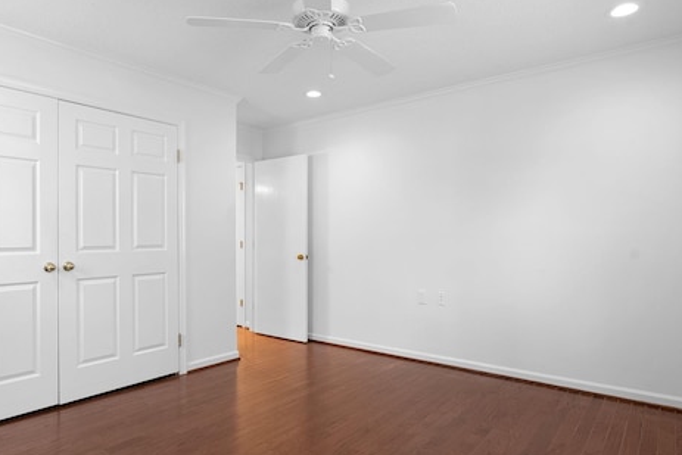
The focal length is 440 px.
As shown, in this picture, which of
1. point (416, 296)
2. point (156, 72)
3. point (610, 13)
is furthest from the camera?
point (416, 296)

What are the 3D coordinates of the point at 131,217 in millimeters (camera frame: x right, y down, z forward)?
(-1677, -77, 3396)

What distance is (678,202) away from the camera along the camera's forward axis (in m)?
3.24

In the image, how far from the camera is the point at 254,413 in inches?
113

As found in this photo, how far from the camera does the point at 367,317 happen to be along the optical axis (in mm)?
4686

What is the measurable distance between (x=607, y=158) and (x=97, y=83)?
3855 millimetres

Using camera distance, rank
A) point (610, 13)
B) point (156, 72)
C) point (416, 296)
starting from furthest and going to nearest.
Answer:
point (416, 296)
point (156, 72)
point (610, 13)

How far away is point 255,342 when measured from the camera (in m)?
4.96

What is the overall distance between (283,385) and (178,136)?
2.30 m

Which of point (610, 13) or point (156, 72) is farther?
point (156, 72)

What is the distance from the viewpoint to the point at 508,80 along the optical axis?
12.9ft

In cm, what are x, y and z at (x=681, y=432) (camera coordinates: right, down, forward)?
(209, 127, 279)

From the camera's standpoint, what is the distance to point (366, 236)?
15.5 ft

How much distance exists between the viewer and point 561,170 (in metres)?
3.66

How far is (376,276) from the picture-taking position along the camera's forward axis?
464cm

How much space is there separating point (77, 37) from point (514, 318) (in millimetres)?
3971

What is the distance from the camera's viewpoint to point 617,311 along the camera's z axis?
11.1 feet

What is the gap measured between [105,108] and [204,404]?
2.33 meters

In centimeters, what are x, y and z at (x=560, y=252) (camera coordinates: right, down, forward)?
(174, 21, 364)

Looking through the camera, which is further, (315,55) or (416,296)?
(416,296)

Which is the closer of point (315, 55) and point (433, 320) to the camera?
point (315, 55)

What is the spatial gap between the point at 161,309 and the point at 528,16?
341 cm

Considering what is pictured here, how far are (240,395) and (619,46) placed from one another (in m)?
3.78
